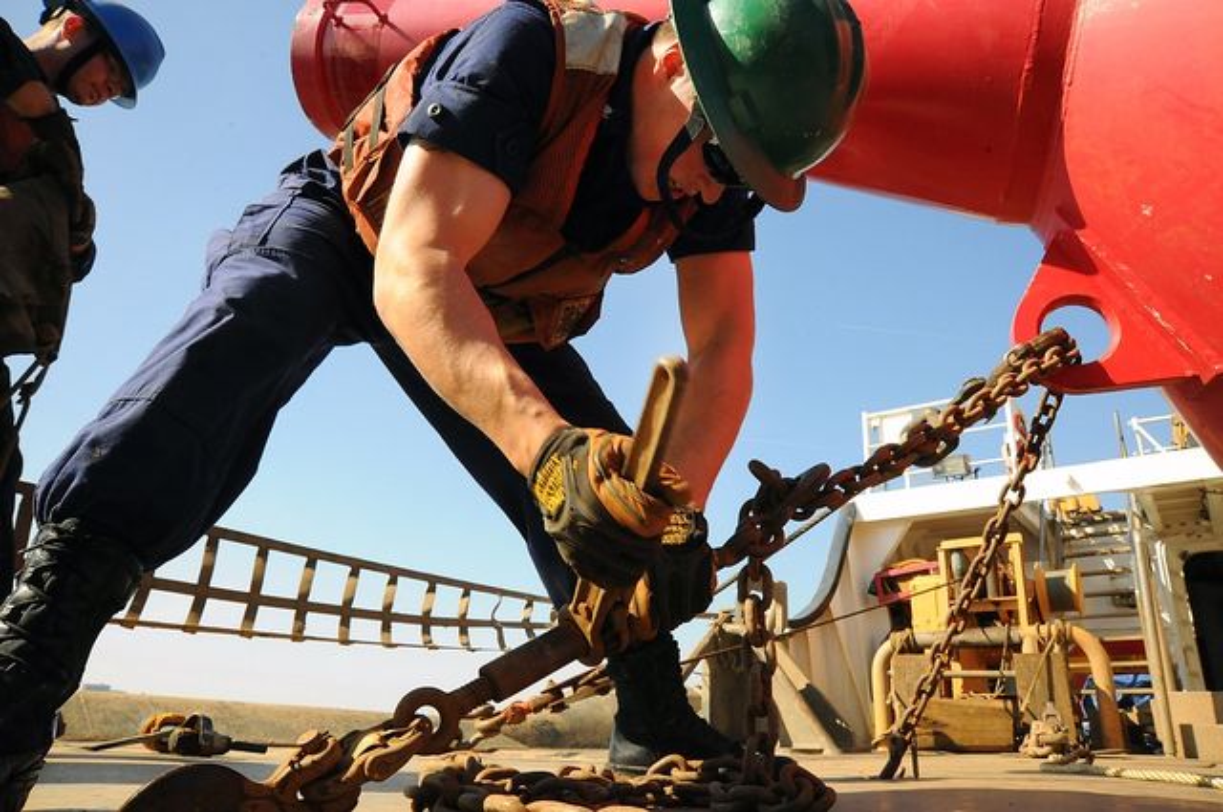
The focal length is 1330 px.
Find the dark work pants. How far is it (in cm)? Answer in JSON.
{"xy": [258, 371], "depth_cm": 199.0}
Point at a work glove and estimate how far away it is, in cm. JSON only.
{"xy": [600, 505], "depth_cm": 154.4}
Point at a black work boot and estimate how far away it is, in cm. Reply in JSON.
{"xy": [656, 711], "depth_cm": 243.5}
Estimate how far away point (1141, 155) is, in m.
2.238
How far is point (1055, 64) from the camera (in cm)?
239.9
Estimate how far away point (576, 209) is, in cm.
218.1
